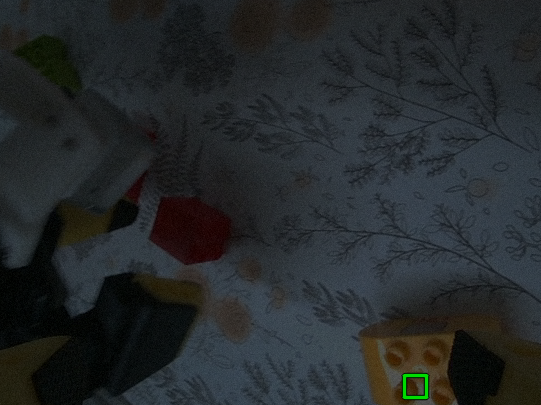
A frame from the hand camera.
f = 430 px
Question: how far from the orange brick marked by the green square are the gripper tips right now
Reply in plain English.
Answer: Measured from the fingertips, the orange brick marked by the green square is 120 mm away.

